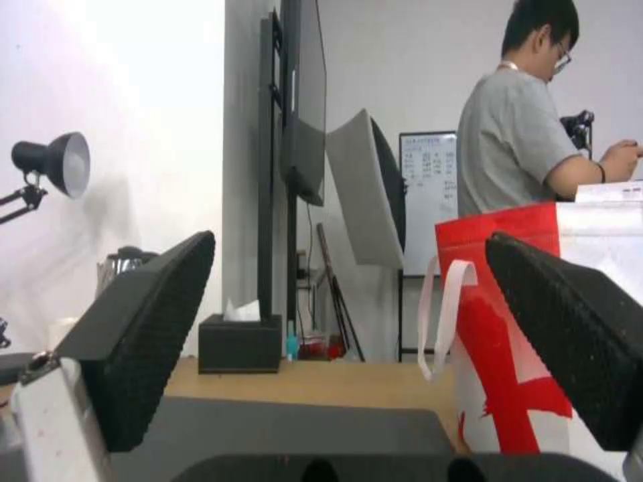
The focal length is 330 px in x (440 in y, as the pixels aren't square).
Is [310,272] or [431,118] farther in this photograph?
[431,118]

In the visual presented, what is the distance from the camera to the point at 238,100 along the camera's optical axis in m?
1.035

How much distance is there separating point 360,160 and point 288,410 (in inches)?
53.24

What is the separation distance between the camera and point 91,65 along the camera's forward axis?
3.099ft

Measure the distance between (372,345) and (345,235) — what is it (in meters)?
0.871

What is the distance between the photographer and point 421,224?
2.730m

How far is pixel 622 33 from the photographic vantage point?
9.282ft

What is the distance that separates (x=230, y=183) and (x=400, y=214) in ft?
3.914

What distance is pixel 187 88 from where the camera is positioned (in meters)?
0.931

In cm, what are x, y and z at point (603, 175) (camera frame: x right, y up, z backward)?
(82.0, 14.4, -94.8)

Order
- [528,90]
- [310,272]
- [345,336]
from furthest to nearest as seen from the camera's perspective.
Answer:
1. [345,336]
2. [310,272]
3. [528,90]

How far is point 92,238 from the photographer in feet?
3.102

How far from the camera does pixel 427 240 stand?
2738mm

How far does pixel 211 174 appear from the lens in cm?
92.8

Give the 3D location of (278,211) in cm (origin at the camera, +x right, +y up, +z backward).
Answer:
(-21.2, 10.2, -152.7)

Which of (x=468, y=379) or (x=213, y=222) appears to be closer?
(x=468, y=379)

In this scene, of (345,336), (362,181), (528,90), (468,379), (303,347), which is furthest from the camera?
(345,336)

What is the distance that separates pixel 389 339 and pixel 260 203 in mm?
2495

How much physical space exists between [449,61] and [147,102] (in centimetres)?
282.5

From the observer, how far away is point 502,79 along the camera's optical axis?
43.63 inches

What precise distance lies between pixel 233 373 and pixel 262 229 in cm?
36.5

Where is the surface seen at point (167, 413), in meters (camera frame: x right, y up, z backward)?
(-0.300, -0.248, -0.618)

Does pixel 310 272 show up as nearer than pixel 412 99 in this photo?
Yes
